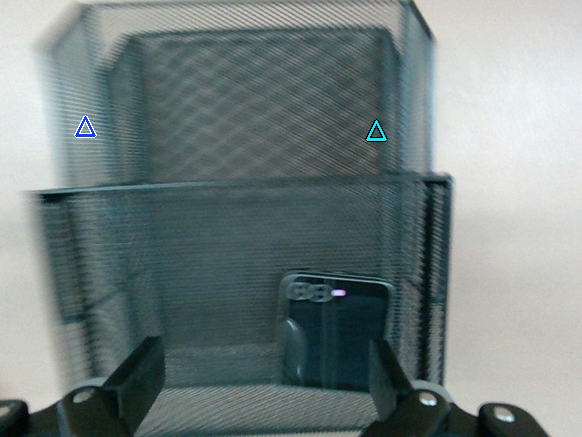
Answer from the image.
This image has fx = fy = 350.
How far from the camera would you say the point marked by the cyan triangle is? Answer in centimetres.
35.0

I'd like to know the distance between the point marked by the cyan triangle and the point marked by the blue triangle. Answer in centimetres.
25.3

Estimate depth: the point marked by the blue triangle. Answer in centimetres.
24.7

